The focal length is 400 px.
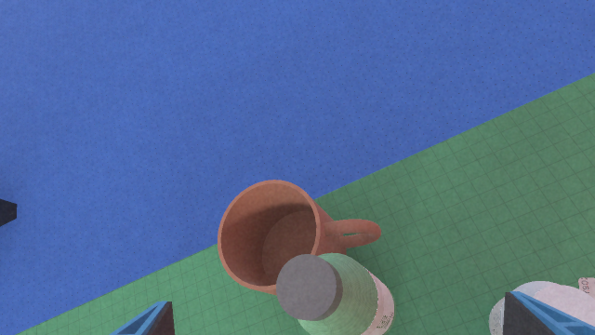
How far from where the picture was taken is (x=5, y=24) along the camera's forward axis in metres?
2.279

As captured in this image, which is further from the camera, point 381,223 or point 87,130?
point 87,130

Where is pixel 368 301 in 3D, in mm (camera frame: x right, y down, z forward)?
(39, 72, 215)

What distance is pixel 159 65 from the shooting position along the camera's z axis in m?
1.690

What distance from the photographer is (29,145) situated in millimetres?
1784

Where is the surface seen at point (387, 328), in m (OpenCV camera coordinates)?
(0.066, 0.118, 0.290)

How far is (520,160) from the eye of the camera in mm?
323

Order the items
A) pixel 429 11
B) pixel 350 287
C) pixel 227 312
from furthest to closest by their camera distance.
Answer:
pixel 429 11
pixel 227 312
pixel 350 287

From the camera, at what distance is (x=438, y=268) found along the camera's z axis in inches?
12.34

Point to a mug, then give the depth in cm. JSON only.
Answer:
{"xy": [281, 233], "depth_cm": 36.6}

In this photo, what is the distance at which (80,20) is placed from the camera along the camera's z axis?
2.028 m

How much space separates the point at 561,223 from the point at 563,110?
0.318ft

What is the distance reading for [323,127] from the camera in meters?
1.298

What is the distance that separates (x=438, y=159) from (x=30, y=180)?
1850 millimetres

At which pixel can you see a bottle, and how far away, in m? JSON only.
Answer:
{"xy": [324, 290], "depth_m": 0.183}

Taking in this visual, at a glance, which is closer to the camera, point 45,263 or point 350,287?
point 350,287

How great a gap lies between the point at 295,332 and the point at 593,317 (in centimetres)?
22.0

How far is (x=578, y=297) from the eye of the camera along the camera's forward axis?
0.175m

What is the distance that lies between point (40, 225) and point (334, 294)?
1.741 meters
